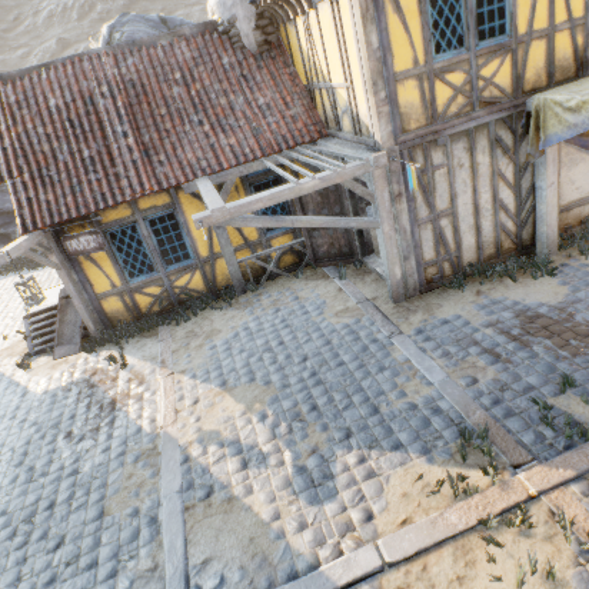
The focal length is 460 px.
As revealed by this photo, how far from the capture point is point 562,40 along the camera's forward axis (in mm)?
7661

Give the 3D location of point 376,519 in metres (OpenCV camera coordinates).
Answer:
(0.92, 2.52, 5.18)

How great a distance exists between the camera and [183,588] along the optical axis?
5051 mm

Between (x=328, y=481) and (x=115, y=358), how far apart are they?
5704 millimetres

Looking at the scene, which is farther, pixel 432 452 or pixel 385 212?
pixel 385 212

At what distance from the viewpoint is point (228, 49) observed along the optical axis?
10526 mm

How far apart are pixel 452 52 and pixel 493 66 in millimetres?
842

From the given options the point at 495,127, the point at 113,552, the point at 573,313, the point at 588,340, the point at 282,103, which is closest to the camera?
the point at 113,552

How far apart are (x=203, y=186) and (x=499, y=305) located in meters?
5.81

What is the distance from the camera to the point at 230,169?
9.77 meters

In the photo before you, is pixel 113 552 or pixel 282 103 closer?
pixel 113 552

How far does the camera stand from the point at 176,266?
34.6ft

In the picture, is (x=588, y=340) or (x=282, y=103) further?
(x=282, y=103)

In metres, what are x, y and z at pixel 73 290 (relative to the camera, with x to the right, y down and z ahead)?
(-4.80, -0.09, 9.96)

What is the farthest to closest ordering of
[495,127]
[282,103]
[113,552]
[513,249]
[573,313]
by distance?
[282,103], [513,249], [495,127], [573,313], [113,552]

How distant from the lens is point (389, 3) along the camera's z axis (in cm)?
668

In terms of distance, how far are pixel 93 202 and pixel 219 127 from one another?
10.1 ft

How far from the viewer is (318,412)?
6.88 metres

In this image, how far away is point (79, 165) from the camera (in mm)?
9527

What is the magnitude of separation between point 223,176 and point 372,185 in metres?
3.49

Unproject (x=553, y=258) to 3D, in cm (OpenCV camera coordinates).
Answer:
(508, -72, 891)

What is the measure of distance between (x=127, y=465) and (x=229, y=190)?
578 cm

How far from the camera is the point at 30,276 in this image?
334 inches
